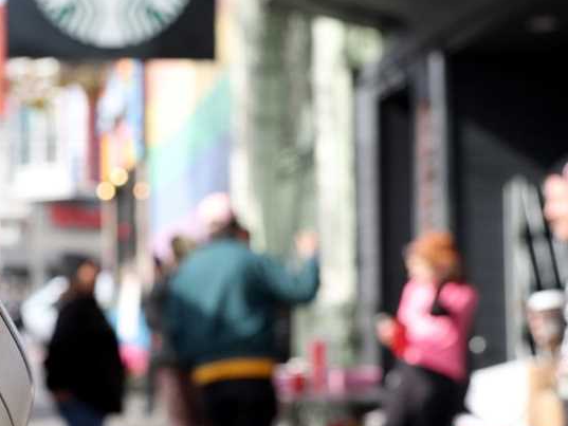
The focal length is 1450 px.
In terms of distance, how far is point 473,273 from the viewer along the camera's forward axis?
11.5 m

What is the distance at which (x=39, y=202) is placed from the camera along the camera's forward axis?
5533 cm

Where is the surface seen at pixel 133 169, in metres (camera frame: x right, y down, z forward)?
(-2.93, -0.84, 28.39)

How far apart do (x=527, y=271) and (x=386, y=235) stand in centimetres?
214

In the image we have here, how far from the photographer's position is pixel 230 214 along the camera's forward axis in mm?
8179

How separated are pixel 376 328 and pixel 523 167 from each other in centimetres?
220

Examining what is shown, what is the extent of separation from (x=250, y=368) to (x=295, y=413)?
3.01 metres

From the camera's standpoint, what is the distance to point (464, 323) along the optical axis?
8.36m

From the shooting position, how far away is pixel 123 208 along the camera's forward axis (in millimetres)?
32229

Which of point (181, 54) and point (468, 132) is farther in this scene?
point (468, 132)

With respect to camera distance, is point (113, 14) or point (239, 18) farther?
point (239, 18)

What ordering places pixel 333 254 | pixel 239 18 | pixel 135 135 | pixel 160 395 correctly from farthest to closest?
pixel 135 135 → pixel 160 395 → pixel 239 18 → pixel 333 254

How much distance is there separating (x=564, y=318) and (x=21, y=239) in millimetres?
58686

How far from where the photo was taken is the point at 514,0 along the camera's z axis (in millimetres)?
10157

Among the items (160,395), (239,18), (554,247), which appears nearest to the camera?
(554,247)

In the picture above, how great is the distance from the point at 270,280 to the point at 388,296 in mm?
5441

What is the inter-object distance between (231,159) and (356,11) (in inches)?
254

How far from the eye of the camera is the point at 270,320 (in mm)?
8082

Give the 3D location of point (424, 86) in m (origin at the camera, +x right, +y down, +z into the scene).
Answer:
(1.15, -1.04, 12.10)

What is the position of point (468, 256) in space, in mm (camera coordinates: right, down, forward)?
(1458, 347, 11591)

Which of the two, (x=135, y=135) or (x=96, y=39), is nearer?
(x=96, y=39)

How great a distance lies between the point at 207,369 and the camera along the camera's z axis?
26.4ft

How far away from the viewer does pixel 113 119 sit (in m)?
34.6
